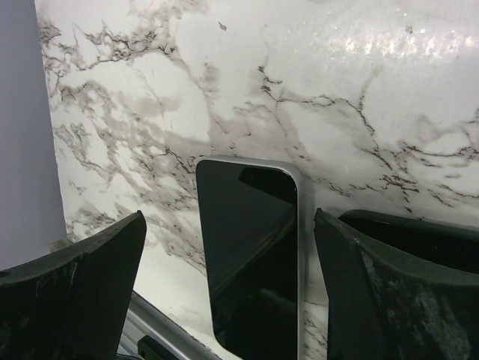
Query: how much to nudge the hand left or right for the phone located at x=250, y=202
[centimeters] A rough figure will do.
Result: 1 cm to the right
